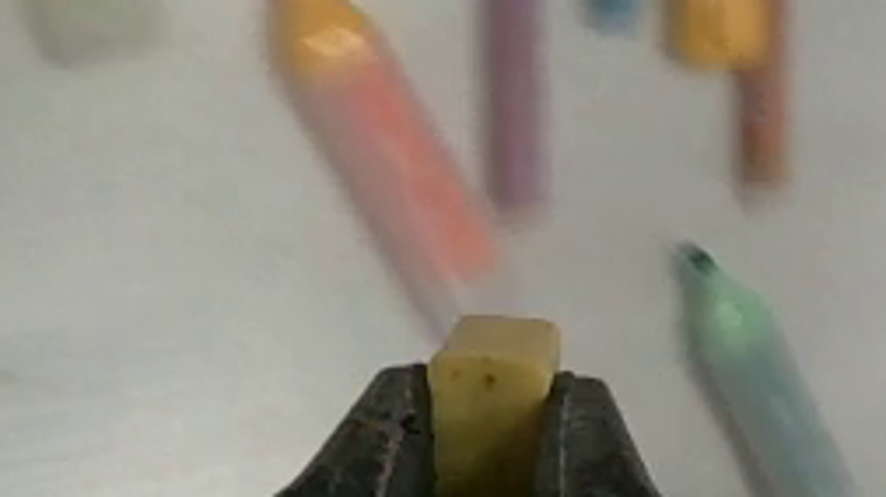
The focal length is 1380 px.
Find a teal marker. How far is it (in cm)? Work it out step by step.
Position in the image: (740, 358)
Edges: (723, 416), (799, 380)
Span in the image = √((799 − 723)² + (416 − 380)²) = 84 px
True span ≈ 2.3 cm
Distance from the camera = focal length × true span ÷ span in the image = 1380 × 2.3 ÷ 84 = 37.8 cm
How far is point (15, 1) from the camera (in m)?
0.287
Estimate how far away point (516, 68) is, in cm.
33.7
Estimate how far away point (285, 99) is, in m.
0.317
